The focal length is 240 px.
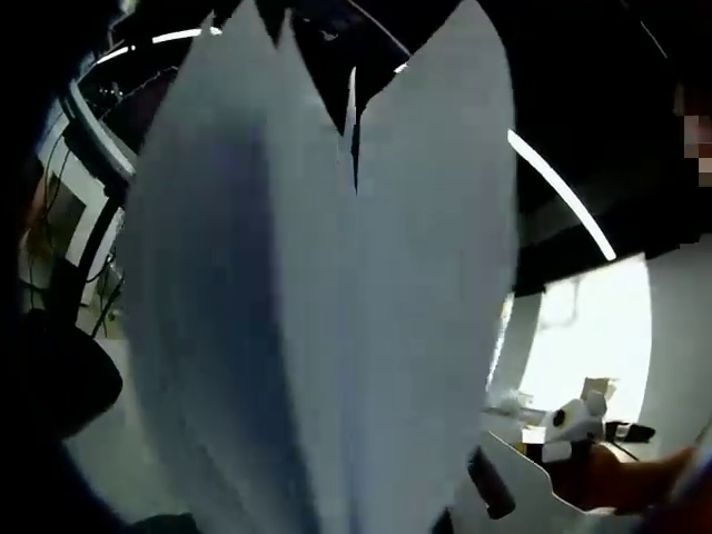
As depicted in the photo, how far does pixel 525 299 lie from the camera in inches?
123.54

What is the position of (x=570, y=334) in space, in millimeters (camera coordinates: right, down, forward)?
(2348, 812, 2047)

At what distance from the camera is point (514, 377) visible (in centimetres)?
254.2

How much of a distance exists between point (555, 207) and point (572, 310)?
135.4 cm

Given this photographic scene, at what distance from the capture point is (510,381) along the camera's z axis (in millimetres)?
2574

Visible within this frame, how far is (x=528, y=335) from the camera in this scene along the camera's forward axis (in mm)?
2719

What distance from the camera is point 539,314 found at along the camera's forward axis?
272.5 centimetres

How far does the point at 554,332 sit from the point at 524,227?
1.418 meters

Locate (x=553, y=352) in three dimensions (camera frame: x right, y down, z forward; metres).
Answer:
(2.196, 1.053, 2.171)

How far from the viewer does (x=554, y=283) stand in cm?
271.6

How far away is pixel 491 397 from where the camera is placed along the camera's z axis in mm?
2698

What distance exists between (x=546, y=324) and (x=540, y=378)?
2.504ft

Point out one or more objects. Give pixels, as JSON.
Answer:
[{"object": "papers", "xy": [323, 300]}]

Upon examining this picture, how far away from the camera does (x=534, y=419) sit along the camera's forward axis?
4.714 ft
